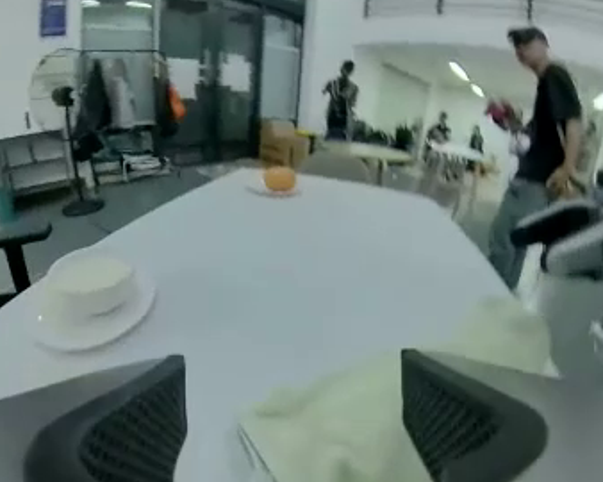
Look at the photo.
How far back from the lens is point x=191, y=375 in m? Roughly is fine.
about 0.2m
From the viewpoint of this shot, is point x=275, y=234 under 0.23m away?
no
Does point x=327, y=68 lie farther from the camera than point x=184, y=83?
yes
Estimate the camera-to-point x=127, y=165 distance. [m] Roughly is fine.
about 2.7m
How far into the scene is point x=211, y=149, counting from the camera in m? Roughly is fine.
about 3.7m
